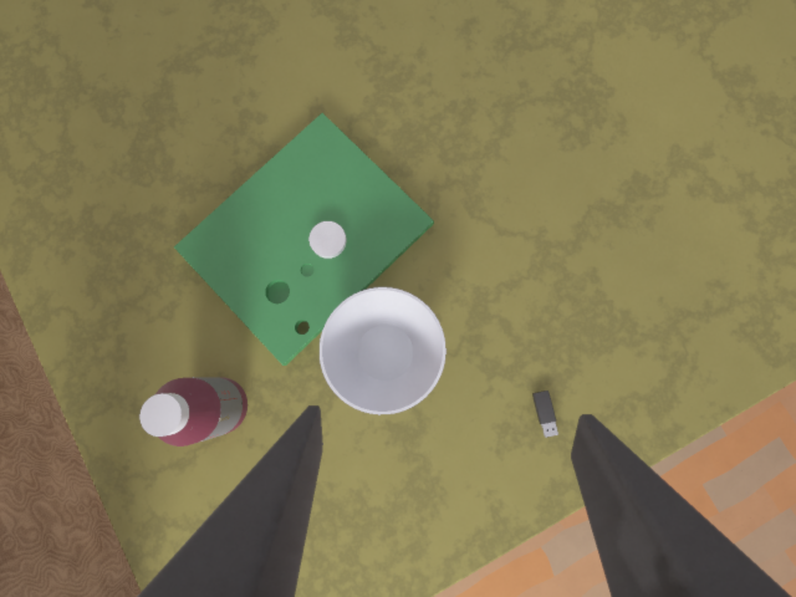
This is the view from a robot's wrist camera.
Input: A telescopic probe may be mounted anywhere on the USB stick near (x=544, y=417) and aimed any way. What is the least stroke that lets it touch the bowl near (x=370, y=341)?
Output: 9.9 centimetres
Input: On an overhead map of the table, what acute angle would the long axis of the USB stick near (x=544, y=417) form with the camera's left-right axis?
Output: 78 deg
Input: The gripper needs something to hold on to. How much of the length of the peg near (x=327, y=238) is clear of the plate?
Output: 0.8 centimetres
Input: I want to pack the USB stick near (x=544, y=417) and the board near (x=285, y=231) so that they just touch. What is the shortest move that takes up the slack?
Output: 17.9 centimetres
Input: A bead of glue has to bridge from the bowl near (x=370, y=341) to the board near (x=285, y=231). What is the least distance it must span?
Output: 2.2 centimetres
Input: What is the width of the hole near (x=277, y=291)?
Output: 2.3 centimetres
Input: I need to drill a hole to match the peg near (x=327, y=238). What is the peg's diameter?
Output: 3.4 centimetres
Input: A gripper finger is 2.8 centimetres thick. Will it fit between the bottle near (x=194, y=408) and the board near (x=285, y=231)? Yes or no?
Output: yes
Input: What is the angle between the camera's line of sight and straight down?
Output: 9 deg
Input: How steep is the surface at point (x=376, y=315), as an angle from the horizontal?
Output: 60 deg
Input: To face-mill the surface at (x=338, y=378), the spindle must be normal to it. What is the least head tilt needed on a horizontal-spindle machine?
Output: 25 deg
